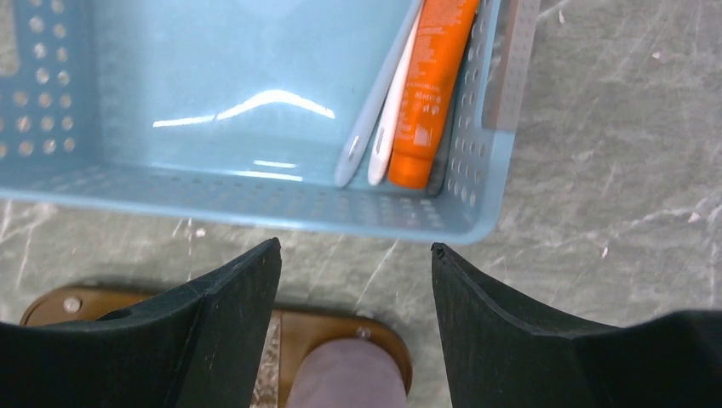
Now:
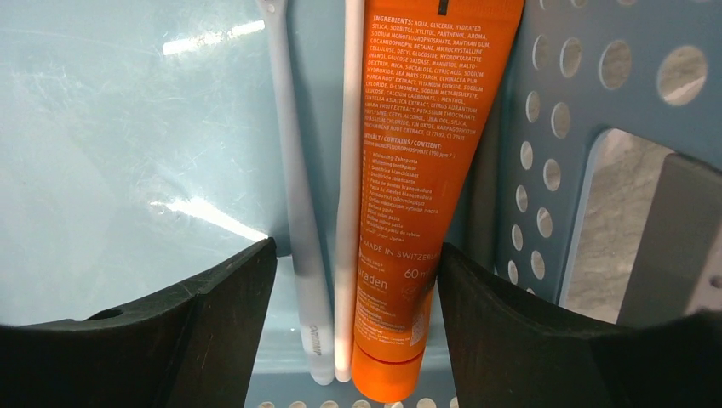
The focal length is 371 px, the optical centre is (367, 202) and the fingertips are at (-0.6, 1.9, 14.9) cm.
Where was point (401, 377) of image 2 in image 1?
[420, 167]
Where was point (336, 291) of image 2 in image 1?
[387, 110]
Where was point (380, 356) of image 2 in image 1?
[409, 152]
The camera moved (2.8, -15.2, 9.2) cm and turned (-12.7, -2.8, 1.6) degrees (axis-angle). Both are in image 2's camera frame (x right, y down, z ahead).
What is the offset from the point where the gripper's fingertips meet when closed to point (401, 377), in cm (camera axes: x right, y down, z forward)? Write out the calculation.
Same point in image 1: (420, 167)
Lens distortion: small
With the camera's turn undone = (420, 167) rotated by (12.7, 2.8, -1.6) degrees = (439, 78)
Disparity in y = 78 - 377 = -299 px
Pixels from centre = 78 - 202 = -124 px
Depth = (focal length × move down - pixels from centre × move ahead) / disparity = (371 × (-15.2) - (-124) × 9.2) / (-299) = (-5639.2 - (-1140.8)) / (-299) = -4498.4 / (-299) = 15.0 cm
Right of the camera = (x - centre x) × depth / focal length = (401 - 367) × 15.0 / 371 = 1.4 cm
Down from the camera = (y - centre y) × depth / focal length = (377 - 202) × 15.0 / 371 = 7.1 cm
Offset = (right, down, depth) - fingertips = (1.4, 7.1, 15.0) - (-0.6, 1.9, 14.9) = (2.0, 5.2, 0.1) cm
Would the fingertips close on that exact spot? no
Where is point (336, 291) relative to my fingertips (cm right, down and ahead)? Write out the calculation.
Same point in image 1: (387, 110)
Lens distortion: small
With the camera's turn undone = (387, 110) rotated by (12.7, 2.8, -1.6) degrees = (404, 15)
Disparity in y = 15 - 291 = -276 px
Pixels from centre = 15 - 202 = -187 px
Depth = (focal length × move down - pixels from centre × move ahead) / disparity = (371 × (-15.2) - (-187) × 9.2) / (-276) = (-5639.2 - (-1720.4)) / (-276) = -3918.8 / (-276) = 14.2 cm
Right of the camera = (x - centre x) × depth / focal length = (336 - 367) × 14.2 / 371 = -1.2 cm
Down from the camera = (y - centre y) × depth / focal length = (291 - 202) × 14.2 / 371 = 3.4 cm
Offset = (right, down, depth) - fingertips = (-1.2, 3.4, 14.2) - (-0.6, 1.9, 14.9) = (-0.6, 1.5, -0.7) cm
Would the fingertips close on that exact spot? yes
